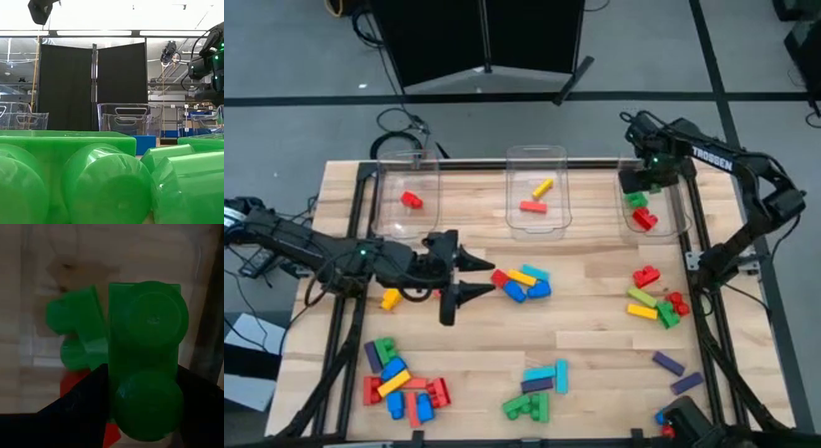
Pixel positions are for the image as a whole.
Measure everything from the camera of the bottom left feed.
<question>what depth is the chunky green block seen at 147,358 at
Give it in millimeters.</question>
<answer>79 millimeters.</answer>
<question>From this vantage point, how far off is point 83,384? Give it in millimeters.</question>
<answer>79 millimeters.</answer>
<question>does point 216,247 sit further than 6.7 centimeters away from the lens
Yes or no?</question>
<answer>Yes.</answer>
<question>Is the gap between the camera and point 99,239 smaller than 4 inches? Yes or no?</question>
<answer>No.</answer>
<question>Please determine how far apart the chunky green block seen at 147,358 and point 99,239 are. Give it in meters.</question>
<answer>0.117 meters.</answer>
